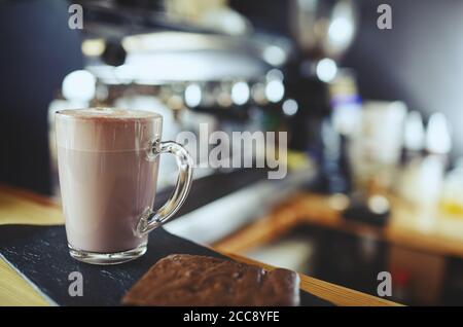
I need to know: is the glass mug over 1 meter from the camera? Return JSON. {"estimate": false}
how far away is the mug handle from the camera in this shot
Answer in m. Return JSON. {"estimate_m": 0.52}
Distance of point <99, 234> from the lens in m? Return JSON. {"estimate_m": 0.50}
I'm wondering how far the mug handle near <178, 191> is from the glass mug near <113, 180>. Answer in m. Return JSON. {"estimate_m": 0.05}
